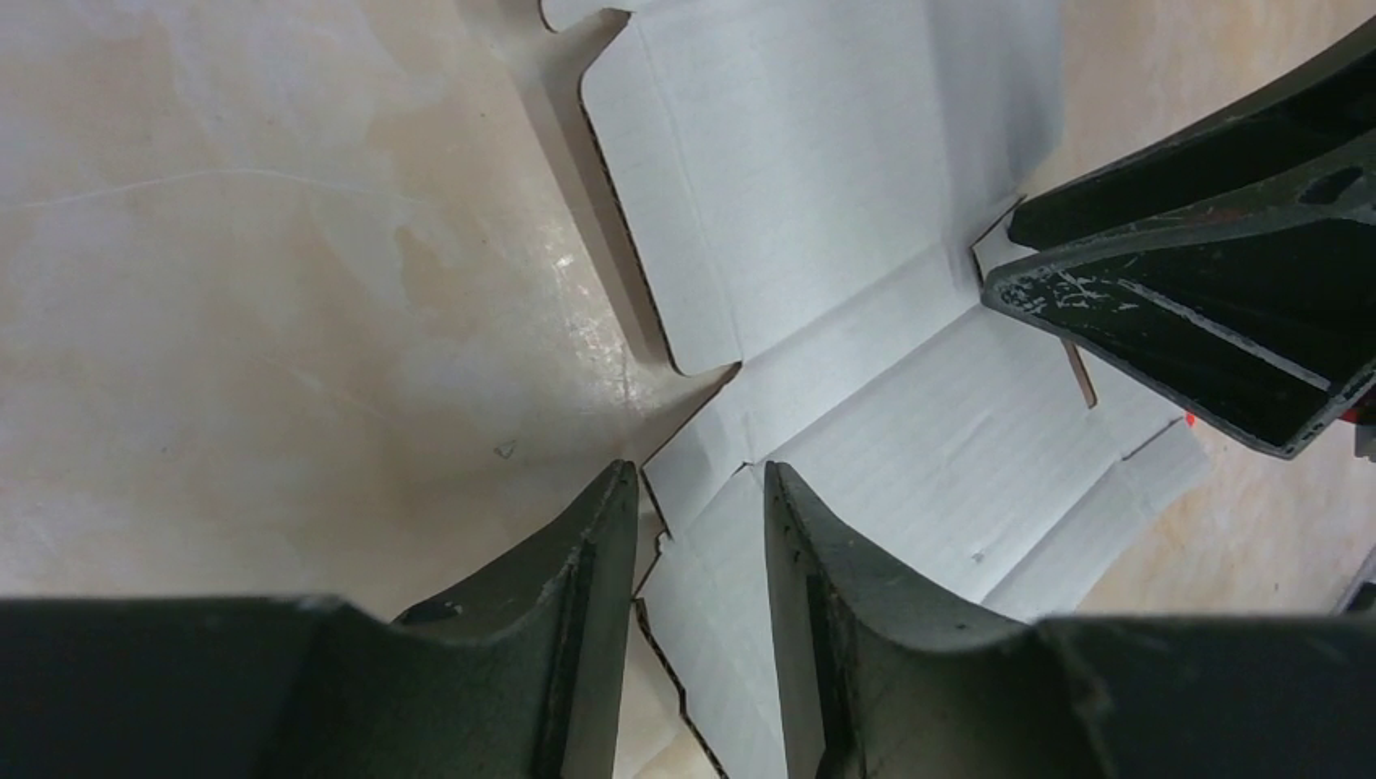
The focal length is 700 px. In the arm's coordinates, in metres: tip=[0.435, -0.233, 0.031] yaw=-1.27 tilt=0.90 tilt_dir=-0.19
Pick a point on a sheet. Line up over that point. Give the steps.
Sheet: at (813, 213)
Spot straight below the gripper: (667, 467)
Error right in the picture ≈ 0.040 m
Error up in the picture ≈ 0.060 m
Picture right, in the arm's axes = (cos(yaw), sin(yaw)) = (cos(-1.27), sin(-1.27)) = (0.296, -0.955)
Picture up, in the arm's axes = (-sin(yaw), cos(yaw)) = (0.955, 0.296)
Move = error right × picture right + error up × picture up = 0.040 × (0.296, -0.955) + 0.060 × (0.955, 0.296) = (0.069, -0.020) m
New position = tip + move = (0.435, -0.233) + (0.069, -0.020) = (0.504, -0.253) m
Distance to move = √(0.069² + (-0.020)²) = 0.072 m
Already lined up (within 0.02 m)? 0.072 ≥ 0.02, so no
